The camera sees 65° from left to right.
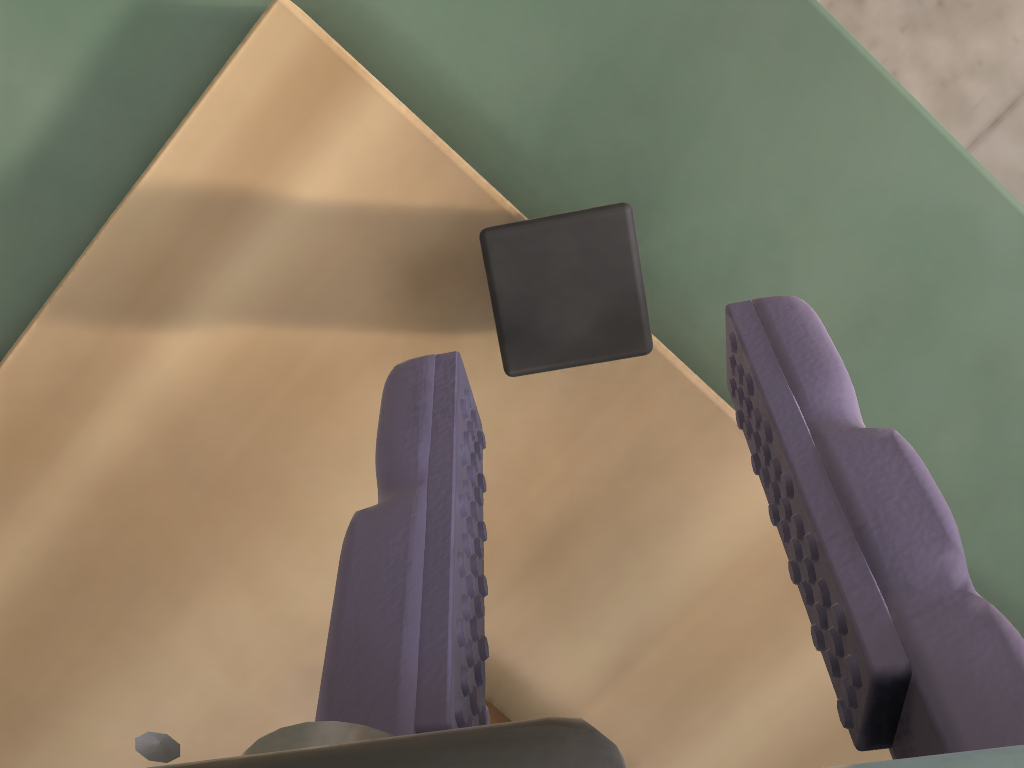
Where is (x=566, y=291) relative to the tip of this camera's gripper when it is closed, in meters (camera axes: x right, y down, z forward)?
(0.014, -0.016, 0.011)

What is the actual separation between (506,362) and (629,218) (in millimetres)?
30

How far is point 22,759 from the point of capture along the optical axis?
0.19 meters

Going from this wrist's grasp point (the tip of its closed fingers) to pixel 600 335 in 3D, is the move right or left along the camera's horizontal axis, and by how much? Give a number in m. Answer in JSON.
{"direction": "right", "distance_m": 0.020}

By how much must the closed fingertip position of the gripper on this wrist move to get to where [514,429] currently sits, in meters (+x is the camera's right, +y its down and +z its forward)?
(0.006, 0.009, 0.049)

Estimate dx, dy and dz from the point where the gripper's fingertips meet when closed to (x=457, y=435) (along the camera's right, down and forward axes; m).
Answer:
(-0.002, 0.006, -0.017)

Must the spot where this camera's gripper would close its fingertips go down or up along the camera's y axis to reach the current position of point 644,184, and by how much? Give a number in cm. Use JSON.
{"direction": "up", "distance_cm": 4.2}

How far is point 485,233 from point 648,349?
0.106 ft

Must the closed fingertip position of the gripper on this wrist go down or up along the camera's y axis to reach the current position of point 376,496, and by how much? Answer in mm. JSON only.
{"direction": "down", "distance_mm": 23}

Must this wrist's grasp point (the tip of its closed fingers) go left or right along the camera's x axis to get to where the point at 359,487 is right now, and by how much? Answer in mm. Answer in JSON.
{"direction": "left", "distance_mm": 28}

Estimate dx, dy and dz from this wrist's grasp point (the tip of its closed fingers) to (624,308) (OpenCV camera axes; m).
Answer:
(0.023, -0.013, 0.011)

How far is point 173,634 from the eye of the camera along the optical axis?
0.602 feet

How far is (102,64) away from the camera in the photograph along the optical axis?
0.559 ft

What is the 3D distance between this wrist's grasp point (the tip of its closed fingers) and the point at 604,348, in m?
0.03

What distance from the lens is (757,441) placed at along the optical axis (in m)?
0.10

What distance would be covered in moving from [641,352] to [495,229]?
0.101ft

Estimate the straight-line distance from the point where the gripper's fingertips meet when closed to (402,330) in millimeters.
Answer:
51

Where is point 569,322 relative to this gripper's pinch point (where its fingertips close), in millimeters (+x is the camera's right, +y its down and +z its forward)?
(15, -11, 12)

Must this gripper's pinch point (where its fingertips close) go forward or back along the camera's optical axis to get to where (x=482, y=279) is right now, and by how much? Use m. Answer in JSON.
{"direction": "forward", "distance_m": 0.043}

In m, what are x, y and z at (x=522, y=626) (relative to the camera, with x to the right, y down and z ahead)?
(0.002, 0.053, 0.177)
